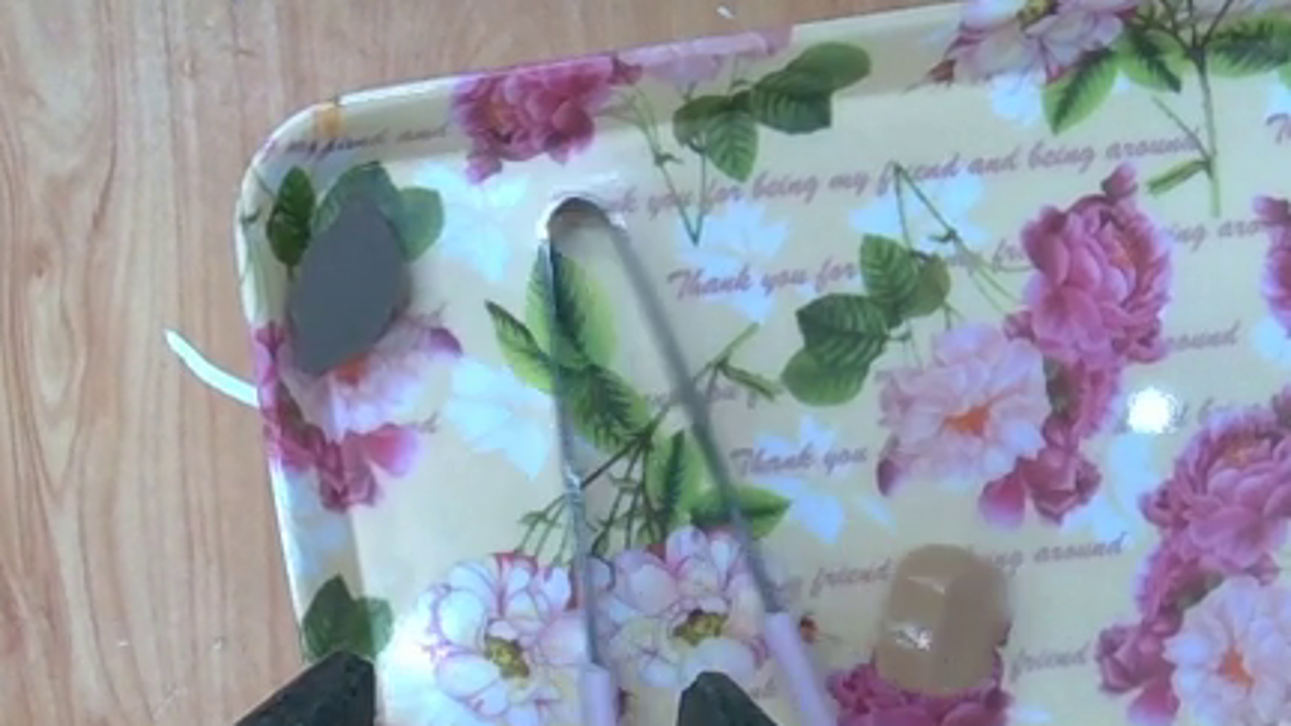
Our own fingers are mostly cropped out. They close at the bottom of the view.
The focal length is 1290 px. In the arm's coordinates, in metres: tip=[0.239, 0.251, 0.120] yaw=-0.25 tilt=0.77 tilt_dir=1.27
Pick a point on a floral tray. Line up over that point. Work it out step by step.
Floral tray: at (1262, 186)
Where the gripper would land: (522, 573)
Offset right in the picture ~ 0.140 m
Offset up in the picture ~ 0.073 m
Picture right, in the arm's axes = (cos(yaw), sin(yaw)) = (cos(-0.25), sin(-0.25)) = (0.969, -0.247)
Picture up, in the arm's axes = (-sin(yaw), cos(yaw)) = (0.247, 0.969)
Move = offset right * picture right + offset up * picture up = 0.140 * (0.969, -0.247) + 0.073 * (0.247, 0.969) = (0.154, 0.036) m
New position = tip + move = (0.239, 0.251) + (0.154, 0.036) = (0.393, 0.287) m
Distance to move = sqrt(0.154**2 + 0.036**2) = 0.158 m
Already lined up (within 0.02 m)? 0.158 >= 0.02, so no
